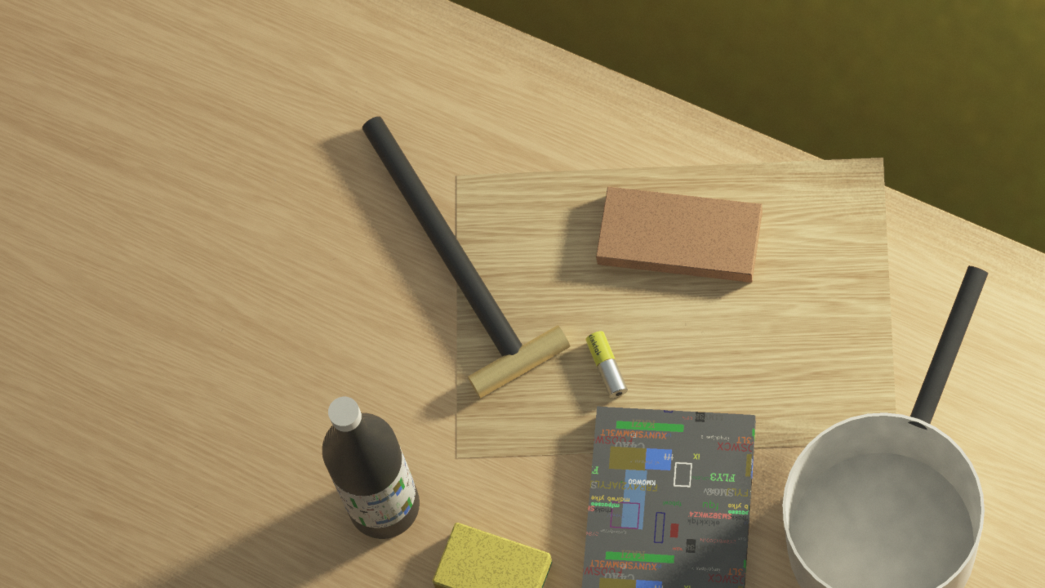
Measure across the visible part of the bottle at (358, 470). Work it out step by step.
Actual span ≈ 7.4 cm
Edges: (333, 482), (401, 451)
Apparent span = √((401 − 333)² + (482 − 451)²) = 75 px
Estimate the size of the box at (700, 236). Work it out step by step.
Actual span ≈ 16.7 cm
Edges: (601, 225), (757, 243)
Apparent span = √((757 − 601)² + (243 − 225)²) = 157 px
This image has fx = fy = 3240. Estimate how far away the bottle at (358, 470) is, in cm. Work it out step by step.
Depth = focal length × actual span / apparent span = 3240 × 7.4 / 75 = 319.7 cm
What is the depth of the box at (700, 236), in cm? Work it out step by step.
Depth = focal length × actual span / apparent span = 3240 × 16.7 / 157 = 344.6 cm
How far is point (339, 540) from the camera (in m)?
3.390
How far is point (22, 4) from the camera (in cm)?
364.9
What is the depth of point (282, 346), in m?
3.473
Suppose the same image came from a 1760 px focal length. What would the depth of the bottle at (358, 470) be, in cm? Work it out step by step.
Depth = focal length × actual span / apparent span = 1760 × 7.4 / 75 = 173.7 cm
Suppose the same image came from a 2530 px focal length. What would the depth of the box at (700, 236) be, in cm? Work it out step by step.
Depth = focal length × actual span / apparent span = 2530 × 16.7 / 157 = 269.1 cm
